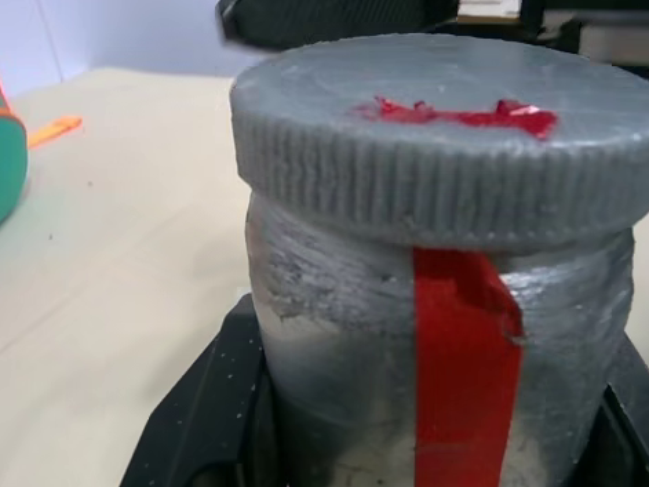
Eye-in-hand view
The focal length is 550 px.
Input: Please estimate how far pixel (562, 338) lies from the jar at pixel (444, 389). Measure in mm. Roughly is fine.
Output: 13 mm.
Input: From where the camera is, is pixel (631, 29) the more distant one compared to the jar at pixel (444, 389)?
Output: Yep.
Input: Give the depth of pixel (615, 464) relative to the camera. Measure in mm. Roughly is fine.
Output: 57 mm.
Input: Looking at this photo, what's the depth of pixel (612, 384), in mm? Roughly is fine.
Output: 62 mm.
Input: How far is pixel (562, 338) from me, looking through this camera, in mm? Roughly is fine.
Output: 53 mm.
